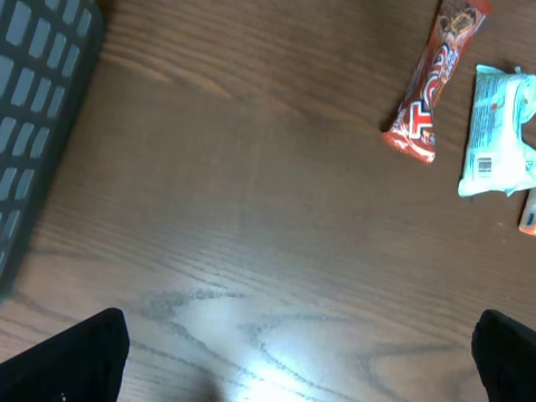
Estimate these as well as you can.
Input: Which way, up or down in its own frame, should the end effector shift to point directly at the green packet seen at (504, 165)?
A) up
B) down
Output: B
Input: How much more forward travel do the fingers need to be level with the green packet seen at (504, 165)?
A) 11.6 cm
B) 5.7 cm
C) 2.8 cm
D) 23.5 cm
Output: D
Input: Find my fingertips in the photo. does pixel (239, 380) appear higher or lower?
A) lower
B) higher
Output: A
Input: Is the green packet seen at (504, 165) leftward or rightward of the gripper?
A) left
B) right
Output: B
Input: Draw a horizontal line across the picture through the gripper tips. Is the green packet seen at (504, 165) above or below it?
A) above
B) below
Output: A
